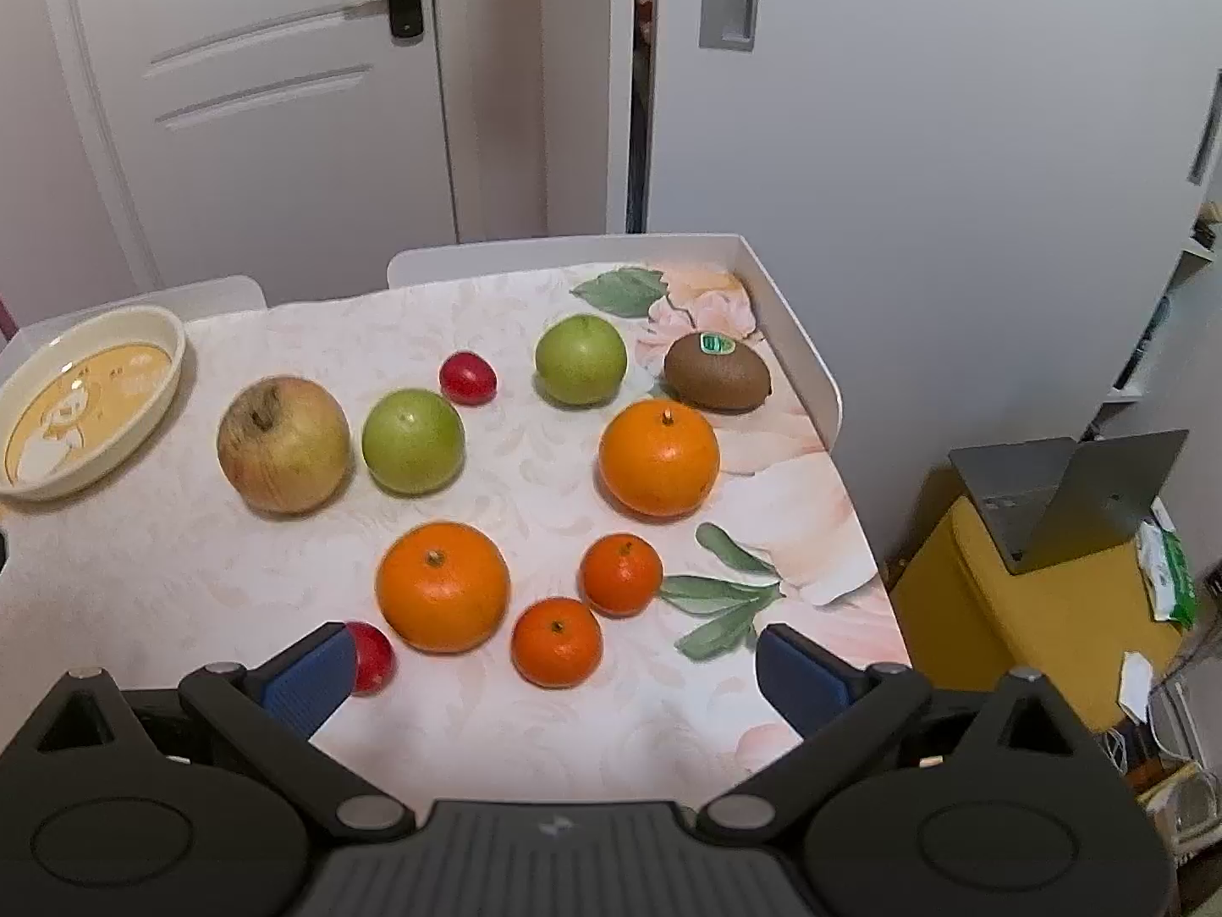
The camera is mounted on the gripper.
Operator: need width of the red fruit at (x=467, y=378)
Roughly is fine.
Robot: 0.03 m.
Operator: The green fruit at (x=580, y=355) less wide than 0.03 m? Return a boolean.
Robot: False
Operator: Set the gripper width for the kiwi: how wide is it? Roughly is fine.
Robot: 0.04 m.
Operator: The kiwi — how long is it? Roughly is fine.
Robot: 0.06 m.
Operator: I want to know how far the red fruit at (x=467, y=378) is from the kiwi at (x=712, y=370). Roughly is fine.
Robot: 0.14 m.
